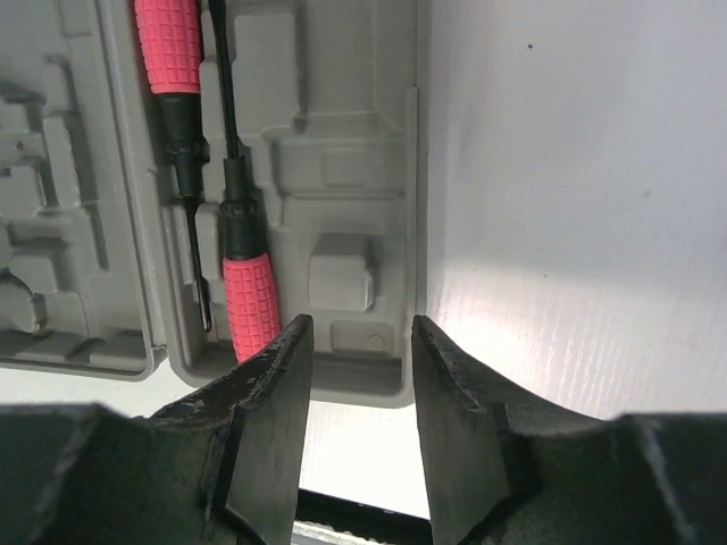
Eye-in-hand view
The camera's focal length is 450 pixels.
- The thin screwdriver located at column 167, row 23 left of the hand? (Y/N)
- Y
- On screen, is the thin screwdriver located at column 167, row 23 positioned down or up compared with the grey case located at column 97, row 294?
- up
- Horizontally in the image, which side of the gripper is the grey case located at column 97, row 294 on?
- left
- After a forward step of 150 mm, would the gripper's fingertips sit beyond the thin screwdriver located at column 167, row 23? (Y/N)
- Y
